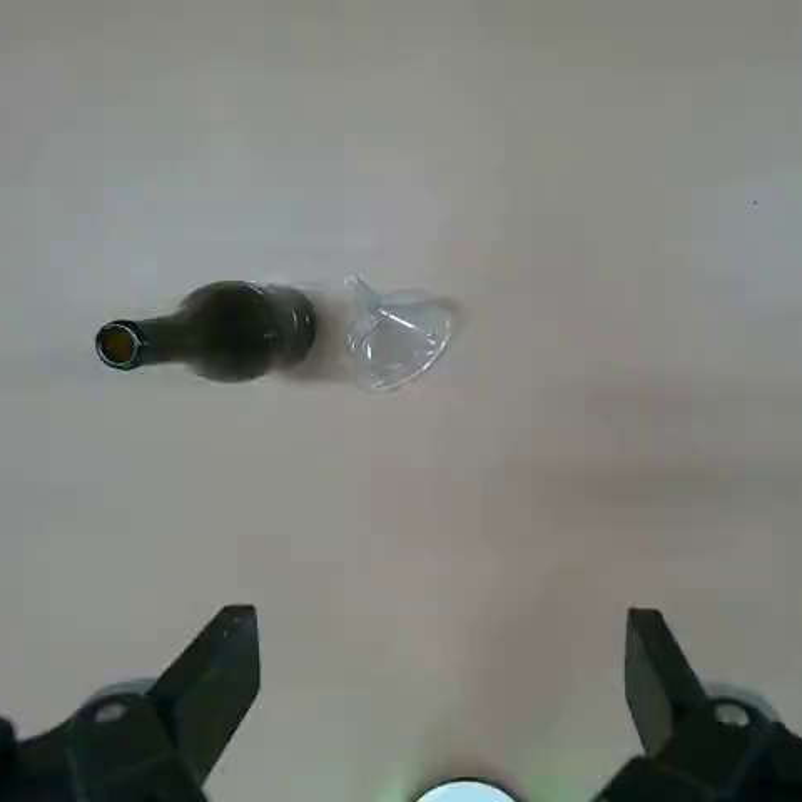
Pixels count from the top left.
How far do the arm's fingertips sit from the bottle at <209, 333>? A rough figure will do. 38 cm, roughly.
